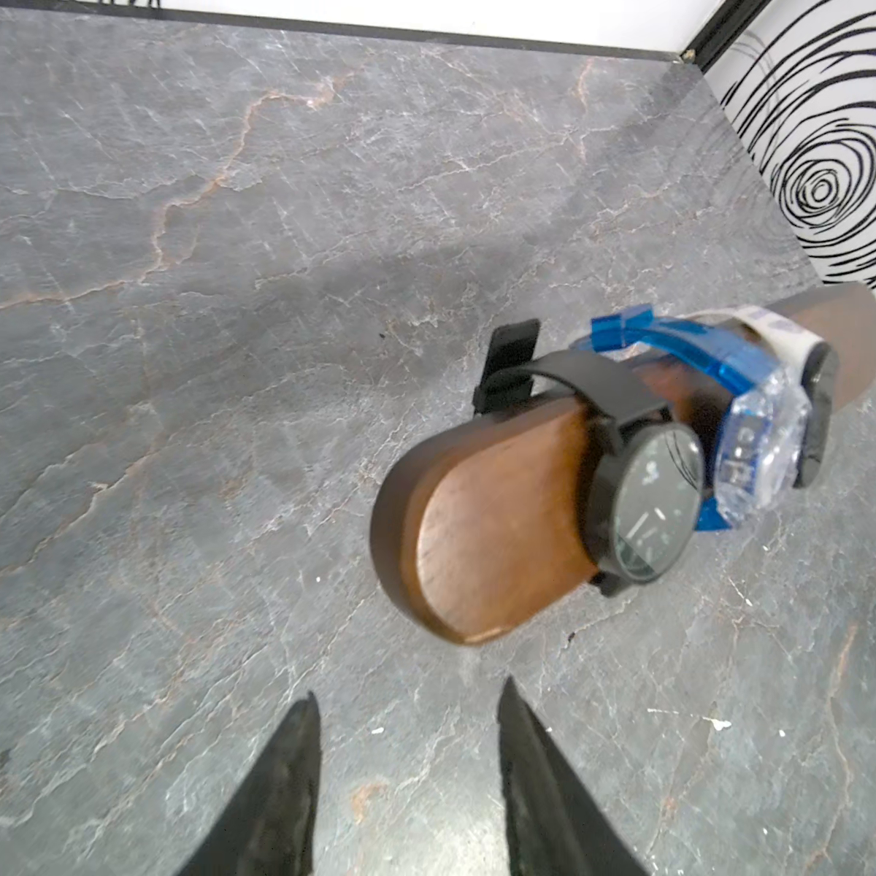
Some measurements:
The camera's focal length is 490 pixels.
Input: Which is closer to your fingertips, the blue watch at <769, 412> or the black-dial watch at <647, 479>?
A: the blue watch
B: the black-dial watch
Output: B
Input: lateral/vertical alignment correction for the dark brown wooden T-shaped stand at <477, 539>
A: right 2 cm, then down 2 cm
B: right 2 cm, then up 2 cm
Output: B
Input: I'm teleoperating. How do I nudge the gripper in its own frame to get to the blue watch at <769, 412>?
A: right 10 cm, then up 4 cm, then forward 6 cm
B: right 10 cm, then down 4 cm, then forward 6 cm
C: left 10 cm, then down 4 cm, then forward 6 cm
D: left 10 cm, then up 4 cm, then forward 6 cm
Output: A
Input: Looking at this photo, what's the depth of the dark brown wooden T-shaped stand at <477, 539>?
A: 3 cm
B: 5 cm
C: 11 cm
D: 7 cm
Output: C
